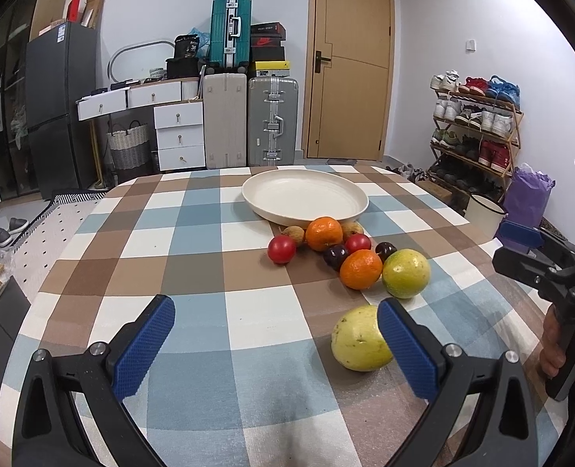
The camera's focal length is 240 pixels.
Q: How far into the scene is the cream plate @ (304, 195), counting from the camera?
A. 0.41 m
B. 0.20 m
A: A.
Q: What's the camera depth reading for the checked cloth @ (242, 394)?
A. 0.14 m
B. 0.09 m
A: A.
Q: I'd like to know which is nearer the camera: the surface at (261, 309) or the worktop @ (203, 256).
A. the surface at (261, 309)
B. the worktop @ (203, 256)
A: A.
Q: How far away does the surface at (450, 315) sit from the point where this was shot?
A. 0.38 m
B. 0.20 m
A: B.
